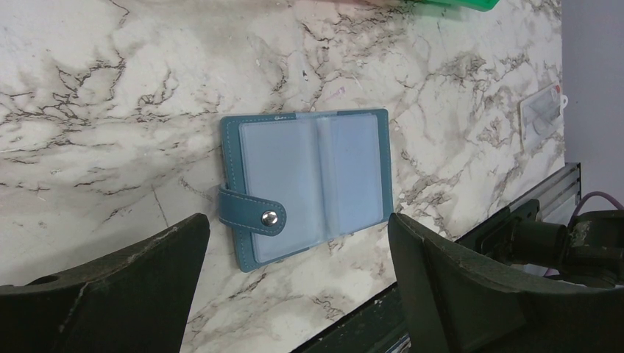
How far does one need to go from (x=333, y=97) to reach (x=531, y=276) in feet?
0.687

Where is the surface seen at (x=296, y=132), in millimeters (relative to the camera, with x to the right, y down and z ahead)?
(-13, -34, 230)

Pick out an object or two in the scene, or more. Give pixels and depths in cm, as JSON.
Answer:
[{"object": "card holder", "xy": [313, 184], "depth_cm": 24.2}]

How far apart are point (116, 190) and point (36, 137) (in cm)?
4.3

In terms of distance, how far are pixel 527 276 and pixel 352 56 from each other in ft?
0.770

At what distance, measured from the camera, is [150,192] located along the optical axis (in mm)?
184

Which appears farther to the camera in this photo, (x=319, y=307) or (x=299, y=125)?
(x=319, y=307)

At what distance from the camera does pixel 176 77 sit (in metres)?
0.189

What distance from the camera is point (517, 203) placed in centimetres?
49.0

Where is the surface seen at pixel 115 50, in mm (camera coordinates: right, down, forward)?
(-107, -70, 170)

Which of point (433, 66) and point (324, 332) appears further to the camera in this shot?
point (433, 66)

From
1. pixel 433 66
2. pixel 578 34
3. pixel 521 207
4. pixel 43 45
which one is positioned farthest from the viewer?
pixel 578 34

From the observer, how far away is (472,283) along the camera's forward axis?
0.074 meters

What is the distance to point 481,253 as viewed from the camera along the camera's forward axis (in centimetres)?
41.4

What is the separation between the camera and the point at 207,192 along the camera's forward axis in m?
0.204

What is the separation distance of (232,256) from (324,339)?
120 millimetres

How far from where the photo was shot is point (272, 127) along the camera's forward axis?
0.218 metres

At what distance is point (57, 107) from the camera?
0.513ft
